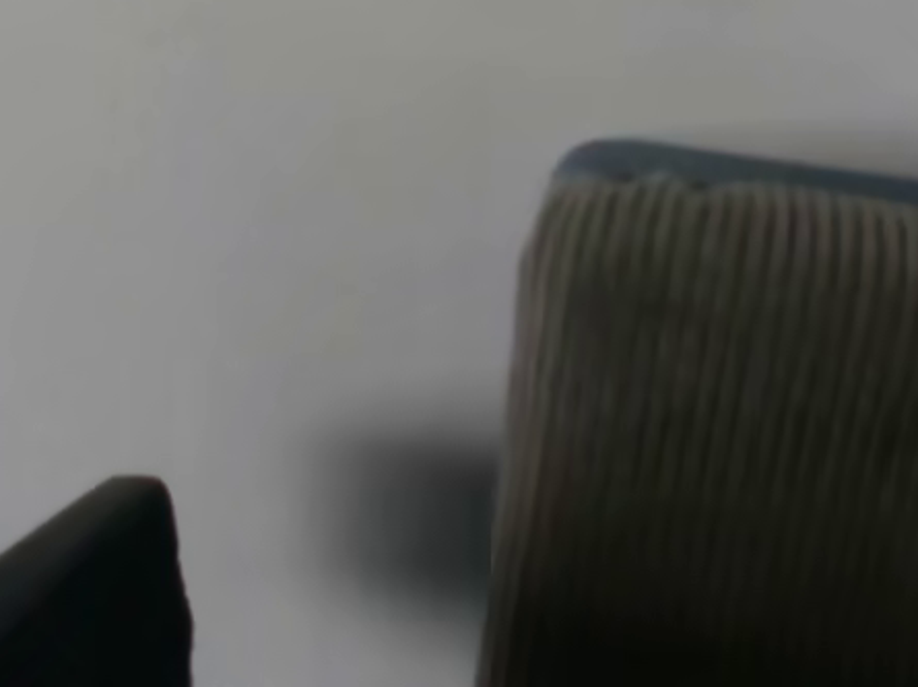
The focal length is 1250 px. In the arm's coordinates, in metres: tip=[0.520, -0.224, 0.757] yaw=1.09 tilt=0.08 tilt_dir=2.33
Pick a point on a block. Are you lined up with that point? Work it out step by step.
Block: at (820, 419)
Going straight down, the gripper lands at: (653, 506)
Offset right in the image ≈ 0.014 m
Offset up in the image ≈ 0.013 m
Image right, in the arm's axes = (cos(yaw), sin(yaw)) = (cos(1.09), sin(1.09)) = (0.462, 0.887)
Image up, in the arm's axes = (-sin(yaw), cos(yaw)) = (-0.887, 0.462)
Move = offset right * image right + offset up * image up = 0.014 * (0.462, 0.887) + 0.013 * (-0.887, 0.462) = (-0.005, 0.018) m
Target = tip + move = (0.520, -0.224) + (-0.005, 0.018) = (0.515, -0.206) m
Distance to move = sqrt((-0.005)^2 + 0.018^2) = 0.019 m
Lined up (within 0.02 m)? 0.019 < 0.02, so yes
